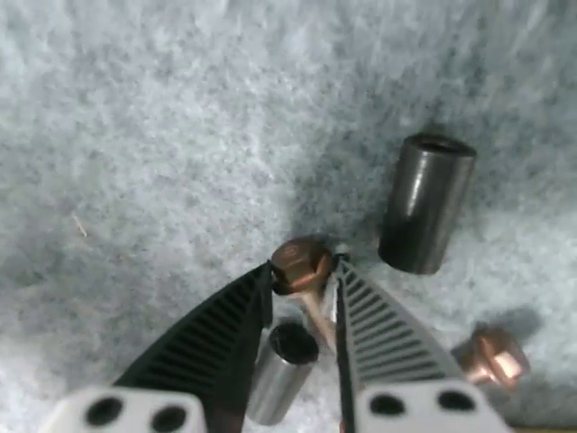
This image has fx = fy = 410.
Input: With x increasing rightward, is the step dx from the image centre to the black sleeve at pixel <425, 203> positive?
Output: Yes.
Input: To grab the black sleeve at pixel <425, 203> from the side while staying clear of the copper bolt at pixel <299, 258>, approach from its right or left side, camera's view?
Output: Right.
